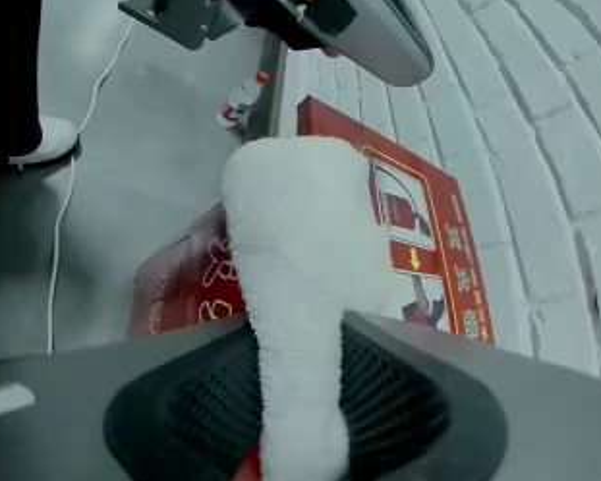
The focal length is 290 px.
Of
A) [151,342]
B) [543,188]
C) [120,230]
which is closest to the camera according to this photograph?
[151,342]

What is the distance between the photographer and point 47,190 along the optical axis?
504 mm

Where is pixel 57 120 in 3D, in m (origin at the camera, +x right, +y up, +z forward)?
(-0.514, 0.217, 0.473)

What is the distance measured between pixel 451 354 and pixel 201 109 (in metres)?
0.88

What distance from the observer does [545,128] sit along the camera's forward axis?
0.25 meters

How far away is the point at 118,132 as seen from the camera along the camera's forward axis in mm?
619

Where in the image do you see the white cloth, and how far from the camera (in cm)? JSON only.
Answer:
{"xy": [292, 267], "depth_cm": 9.8}

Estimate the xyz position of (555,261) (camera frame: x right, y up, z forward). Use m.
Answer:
(0.249, -0.035, 0.235)

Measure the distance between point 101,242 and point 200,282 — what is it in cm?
41.5

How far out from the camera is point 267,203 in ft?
0.32

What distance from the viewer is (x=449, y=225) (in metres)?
0.23

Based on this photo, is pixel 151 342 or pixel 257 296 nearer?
pixel 151 342

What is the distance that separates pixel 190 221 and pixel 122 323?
27.1 centimetres

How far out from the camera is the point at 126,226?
0.59 metres

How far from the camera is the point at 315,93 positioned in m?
0.67

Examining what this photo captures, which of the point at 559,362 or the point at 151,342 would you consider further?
the point at 559,362

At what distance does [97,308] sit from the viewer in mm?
528

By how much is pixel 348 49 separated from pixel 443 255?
0.549 ft
